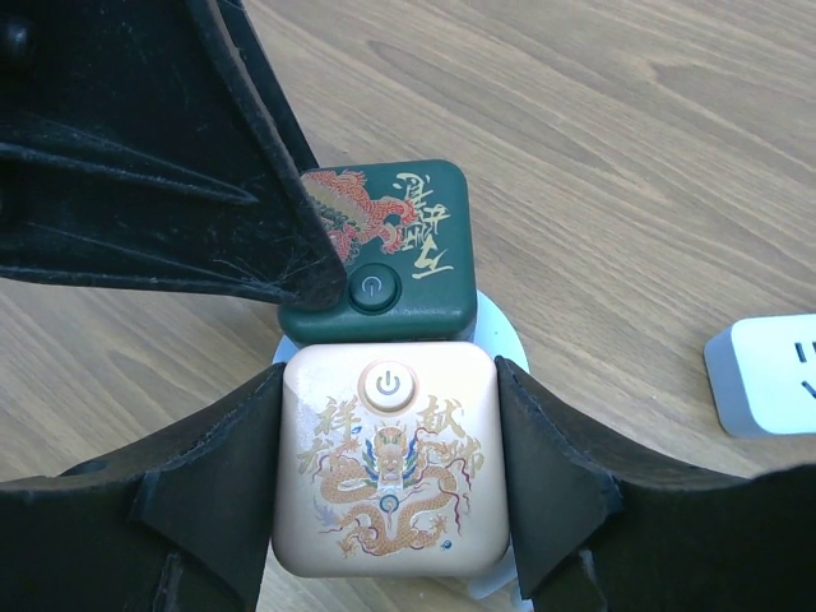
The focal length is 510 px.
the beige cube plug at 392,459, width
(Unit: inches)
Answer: ~2.1 in
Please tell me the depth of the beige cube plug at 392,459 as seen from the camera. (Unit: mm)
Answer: ~120 mm
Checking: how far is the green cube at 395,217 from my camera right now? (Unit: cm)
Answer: ~14.4 cm
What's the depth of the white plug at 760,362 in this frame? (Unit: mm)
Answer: ~185 mm
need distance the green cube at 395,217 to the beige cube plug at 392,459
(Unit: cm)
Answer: ~6.6 cm
